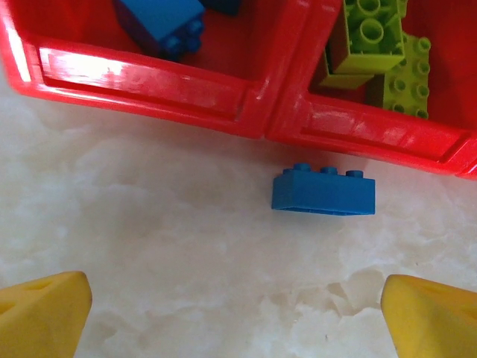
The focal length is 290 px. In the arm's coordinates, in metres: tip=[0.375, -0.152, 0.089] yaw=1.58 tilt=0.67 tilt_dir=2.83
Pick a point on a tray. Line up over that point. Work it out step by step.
Tray: at (149, 78)
Going straight down, the gripper lands at: (204, 264)
Error right in the image ≈ -0.032 m
Error up in the image ≈ 0.085 m
Image right, in the arm's axes = (cos(yaw), sin(yaw)) = (cos(1.58), sin(1.58)) = (-0.009, 1.000)
Image up, in the arm's axes = (-sin(yaw), cos(yaw)) = (-1.000, -0.009)
Move = error right · image right + error up · image up = -0.032 · (-0.009, 1.000) + 0.085 · (-1.000, -0.009) = (-0.085, -0.033) m
New position = tip + move = (0.375, -0.152) + (-0.085, -0.033) = (0.290, -0.185) m
Distance to move = √((-0.085)² + (-0.033)²) = 0.091 m
Lined up to begin with (within 0.02 m)? 0.091 ≥ 0.02, so no
